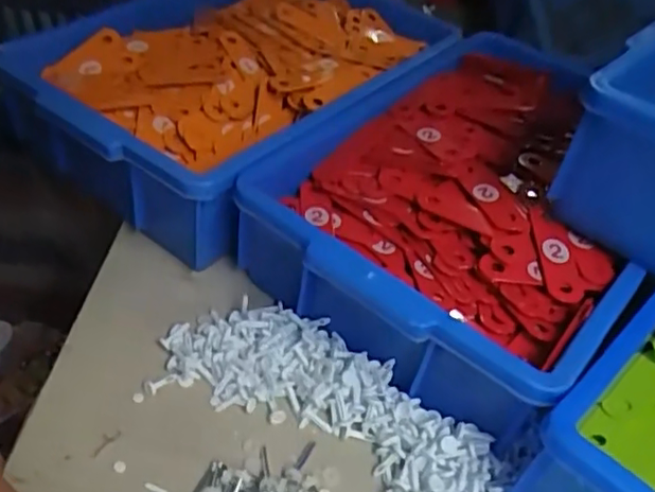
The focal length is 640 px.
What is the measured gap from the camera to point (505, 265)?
0.424m

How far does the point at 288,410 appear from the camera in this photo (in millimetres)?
417

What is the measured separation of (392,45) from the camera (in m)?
0.622

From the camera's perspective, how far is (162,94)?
20.24 inches

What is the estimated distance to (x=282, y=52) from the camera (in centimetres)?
57.4

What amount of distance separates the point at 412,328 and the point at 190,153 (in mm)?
229

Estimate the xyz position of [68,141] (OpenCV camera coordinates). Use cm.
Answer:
(-19.3, -7.8, 46.7)

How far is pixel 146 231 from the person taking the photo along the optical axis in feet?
1.618

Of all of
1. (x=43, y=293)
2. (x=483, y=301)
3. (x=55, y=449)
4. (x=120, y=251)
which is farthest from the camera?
(x=43, y=293)

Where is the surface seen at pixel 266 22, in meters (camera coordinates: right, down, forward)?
(-0.055, -0.199, 0.581)

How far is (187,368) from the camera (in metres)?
0.422

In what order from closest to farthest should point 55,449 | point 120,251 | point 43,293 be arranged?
point 55,449 → point 120,251 → point 43,293

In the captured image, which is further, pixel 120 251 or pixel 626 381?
pixel 120 251

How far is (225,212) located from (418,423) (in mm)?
195

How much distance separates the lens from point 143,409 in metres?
0.401

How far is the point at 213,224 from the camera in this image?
1.488ft

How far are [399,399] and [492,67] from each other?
32.6cm

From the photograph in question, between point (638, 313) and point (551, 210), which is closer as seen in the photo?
point (638, 313)

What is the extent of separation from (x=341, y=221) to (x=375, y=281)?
90 millimetres

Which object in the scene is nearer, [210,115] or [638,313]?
[638,313]

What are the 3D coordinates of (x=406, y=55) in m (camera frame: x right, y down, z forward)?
(0.073, -0.179, 0.622)

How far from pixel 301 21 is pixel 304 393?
0.343 m

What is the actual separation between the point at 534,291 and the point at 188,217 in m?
0.235
